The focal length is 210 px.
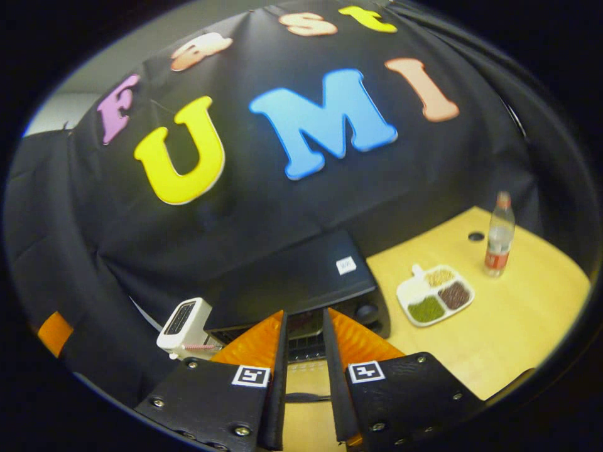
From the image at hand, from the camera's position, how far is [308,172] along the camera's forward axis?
1.653 feet

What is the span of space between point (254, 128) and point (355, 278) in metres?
0.46

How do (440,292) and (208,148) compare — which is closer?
(440,292)

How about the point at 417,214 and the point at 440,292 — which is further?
the point at 417,214

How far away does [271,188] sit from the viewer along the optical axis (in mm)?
517

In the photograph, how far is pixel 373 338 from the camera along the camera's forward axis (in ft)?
0.31

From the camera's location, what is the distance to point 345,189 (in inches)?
20.53

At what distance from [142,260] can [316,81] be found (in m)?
0.82

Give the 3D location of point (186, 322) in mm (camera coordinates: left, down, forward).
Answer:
(293, 278, 396)

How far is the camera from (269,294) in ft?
1.22

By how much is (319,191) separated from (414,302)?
1.295ft

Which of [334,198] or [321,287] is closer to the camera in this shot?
[321,287]

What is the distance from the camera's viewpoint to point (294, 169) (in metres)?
0.50

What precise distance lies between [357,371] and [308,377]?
395mm

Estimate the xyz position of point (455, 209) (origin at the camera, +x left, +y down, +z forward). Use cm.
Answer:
(-53.5, -6.9, 54.4)

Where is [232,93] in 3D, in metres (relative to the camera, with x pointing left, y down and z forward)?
(0.183, -0.408, 0.407)

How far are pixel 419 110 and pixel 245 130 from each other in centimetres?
50.2

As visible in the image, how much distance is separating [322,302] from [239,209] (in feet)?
1.21

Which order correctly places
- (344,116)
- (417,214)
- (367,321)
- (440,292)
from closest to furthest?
(367,321) < (440,292) < (344,116) < (417,214)

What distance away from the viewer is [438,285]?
0.38 m

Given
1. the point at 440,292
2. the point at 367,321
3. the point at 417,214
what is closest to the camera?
the point at 367,321

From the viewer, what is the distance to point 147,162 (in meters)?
0.45

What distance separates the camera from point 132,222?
497 millimetres
